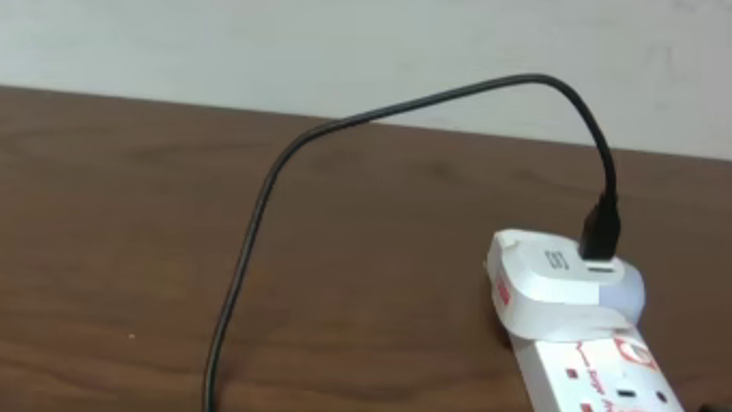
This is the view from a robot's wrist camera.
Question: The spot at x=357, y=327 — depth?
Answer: About 37.5 cm

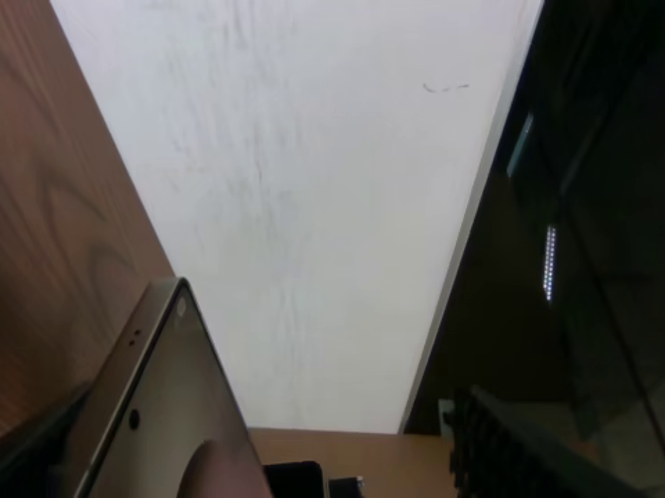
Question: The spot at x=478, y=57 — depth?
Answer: About 35.6 cm

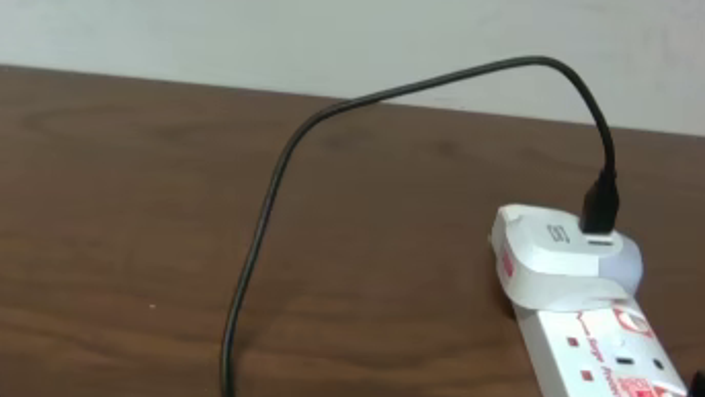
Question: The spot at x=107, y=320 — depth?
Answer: About 33.6 cm

